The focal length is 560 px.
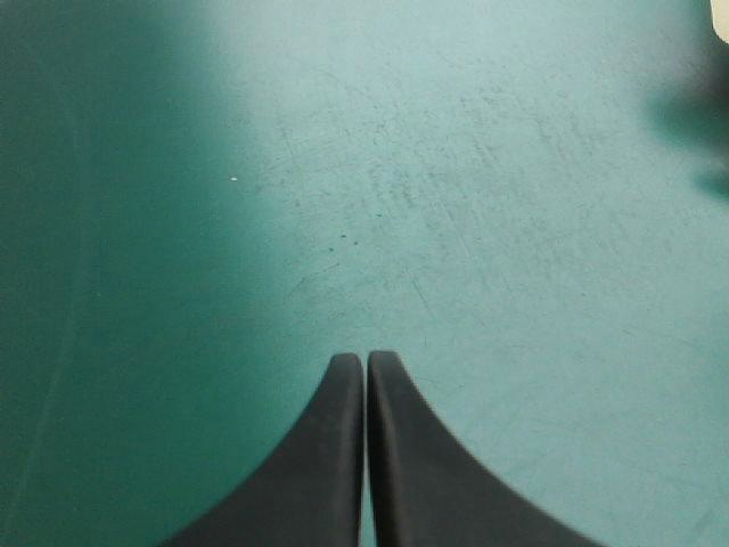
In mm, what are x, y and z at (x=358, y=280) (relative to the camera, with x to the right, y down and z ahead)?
(-1, 23, 359)

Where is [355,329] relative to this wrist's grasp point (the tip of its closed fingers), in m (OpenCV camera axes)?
(-0.004, 0.019, 0.217)

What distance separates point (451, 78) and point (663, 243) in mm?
221

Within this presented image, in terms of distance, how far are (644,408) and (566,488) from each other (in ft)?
0.205

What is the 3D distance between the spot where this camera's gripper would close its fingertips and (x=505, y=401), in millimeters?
207

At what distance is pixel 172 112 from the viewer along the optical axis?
1.573 feet

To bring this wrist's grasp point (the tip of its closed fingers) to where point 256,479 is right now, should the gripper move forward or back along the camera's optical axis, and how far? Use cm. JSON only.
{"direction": "back", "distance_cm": 4.7}

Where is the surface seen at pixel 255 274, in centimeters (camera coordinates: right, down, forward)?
(-6.8, 1.9, 36.8)

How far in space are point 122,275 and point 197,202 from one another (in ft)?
0.244

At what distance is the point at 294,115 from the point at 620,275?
0.276m

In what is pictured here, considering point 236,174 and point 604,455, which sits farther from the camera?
point 236,174

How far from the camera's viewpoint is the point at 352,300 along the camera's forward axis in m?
0.350

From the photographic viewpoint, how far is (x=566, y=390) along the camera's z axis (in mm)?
307

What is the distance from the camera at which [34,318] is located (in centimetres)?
35.8

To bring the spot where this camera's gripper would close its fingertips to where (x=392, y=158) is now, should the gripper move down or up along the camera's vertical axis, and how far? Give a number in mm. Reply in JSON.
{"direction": "up", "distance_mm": 97}

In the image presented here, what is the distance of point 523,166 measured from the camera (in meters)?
0.414

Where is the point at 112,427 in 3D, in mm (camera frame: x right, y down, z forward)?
(-135, 99, 309)

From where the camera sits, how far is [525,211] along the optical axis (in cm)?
38.7

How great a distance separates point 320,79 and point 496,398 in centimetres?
31.7

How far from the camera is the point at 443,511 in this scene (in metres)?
0.064

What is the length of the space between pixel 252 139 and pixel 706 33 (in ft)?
1.338

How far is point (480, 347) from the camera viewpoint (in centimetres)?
32.5

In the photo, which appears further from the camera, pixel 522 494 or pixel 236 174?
pixel 236 174

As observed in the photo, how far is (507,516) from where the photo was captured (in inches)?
2.48

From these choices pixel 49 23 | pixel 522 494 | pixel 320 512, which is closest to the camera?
pixel 320 512

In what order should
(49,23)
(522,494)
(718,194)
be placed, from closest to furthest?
(522,494), (718,194), (49,23)

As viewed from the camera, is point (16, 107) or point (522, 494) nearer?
point (522, 494)
